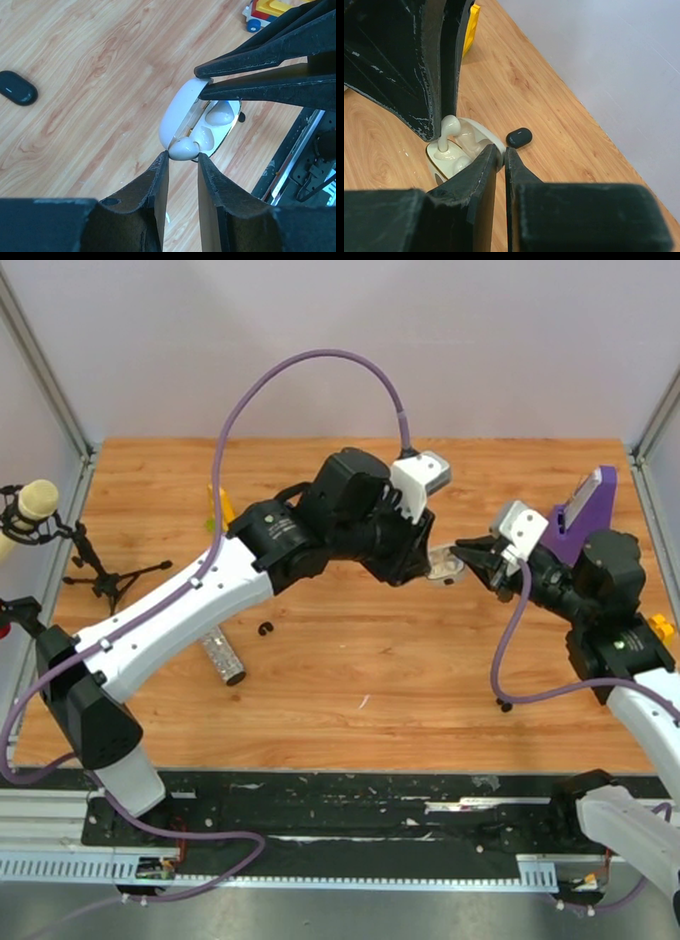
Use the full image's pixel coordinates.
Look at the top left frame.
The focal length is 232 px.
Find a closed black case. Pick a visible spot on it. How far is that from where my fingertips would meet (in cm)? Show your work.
Where the fingertips would meet: at (183, 157), depth: about 14.9 cm
Closed black case: at (15, 87), depth: about 35.3 cm
Ahead = object depth - fingertip depth = 35.3 - 14.9 = 20.4 cm
Right of the fingertips: about -26.2 cm
Down from the fingertips: about -8.3 cm
Distance = sqrt(ahead^2 + right^2 + down^2) = sqrt(20.4^2 + (-26.2)^2 + (-8.3)^2) = 34.2 cm
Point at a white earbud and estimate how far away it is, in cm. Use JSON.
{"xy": [185, 149], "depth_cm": 14.8}
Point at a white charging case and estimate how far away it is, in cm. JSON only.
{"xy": [179, 109], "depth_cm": 14.3}
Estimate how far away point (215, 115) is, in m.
0.154
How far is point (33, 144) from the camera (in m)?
0.373
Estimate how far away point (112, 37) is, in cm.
41.5
